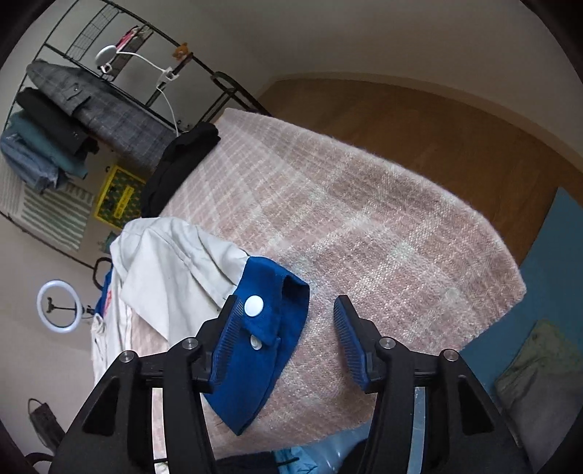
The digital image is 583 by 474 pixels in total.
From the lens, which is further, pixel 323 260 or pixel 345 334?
pixel 323 260

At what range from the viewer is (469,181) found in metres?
0.341

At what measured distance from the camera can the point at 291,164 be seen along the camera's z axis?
19.9cm

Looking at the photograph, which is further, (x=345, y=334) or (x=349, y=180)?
(x=349, y=180)

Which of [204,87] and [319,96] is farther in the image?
[204,87]

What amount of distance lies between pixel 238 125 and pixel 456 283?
38.8 cm

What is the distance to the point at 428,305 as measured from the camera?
0.299 ft

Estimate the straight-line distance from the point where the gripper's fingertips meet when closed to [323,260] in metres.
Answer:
0.034

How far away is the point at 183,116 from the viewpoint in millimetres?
1041

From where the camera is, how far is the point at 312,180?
0.171m

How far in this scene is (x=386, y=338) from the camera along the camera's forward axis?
7.1cm

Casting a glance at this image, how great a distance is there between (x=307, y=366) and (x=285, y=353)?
0.053ft

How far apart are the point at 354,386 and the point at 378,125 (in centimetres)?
65.6

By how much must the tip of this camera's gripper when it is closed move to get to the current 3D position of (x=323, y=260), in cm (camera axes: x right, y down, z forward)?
(2.1, -2.6, 0.8)

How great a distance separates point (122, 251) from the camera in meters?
0.332

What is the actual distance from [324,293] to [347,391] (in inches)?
2.30

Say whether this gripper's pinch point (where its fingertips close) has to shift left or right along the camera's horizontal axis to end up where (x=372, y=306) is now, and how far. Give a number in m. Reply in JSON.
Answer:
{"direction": "right", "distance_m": 0.043}

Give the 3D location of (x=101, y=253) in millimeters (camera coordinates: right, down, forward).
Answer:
(-1297, 76, 1168)

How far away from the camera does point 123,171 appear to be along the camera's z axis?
2.668 ft

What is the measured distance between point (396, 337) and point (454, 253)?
52 mm

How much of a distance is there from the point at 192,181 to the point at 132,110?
0.730 metres

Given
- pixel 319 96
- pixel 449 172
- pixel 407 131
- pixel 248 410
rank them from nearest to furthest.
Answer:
pixel 248 410
pixel 449 172
pixel 407 131
pixel 319 96

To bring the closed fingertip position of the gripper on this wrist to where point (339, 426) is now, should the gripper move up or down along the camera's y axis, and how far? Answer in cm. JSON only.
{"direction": "down", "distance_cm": 6.4}

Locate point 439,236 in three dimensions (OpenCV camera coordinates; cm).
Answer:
(8.0, -0.4, 9.9)

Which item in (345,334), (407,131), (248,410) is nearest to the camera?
(345,334)

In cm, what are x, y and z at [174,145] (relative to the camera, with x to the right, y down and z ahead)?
(-23.4, -20.2, 39.4)

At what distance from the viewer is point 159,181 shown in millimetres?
384
